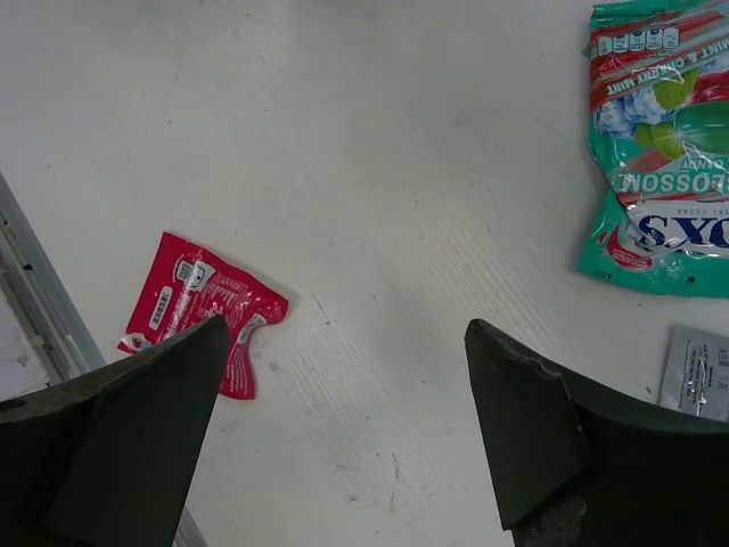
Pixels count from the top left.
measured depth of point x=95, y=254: 13 inches
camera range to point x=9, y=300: 13 inches
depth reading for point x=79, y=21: 13 inches
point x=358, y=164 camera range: 12 inches
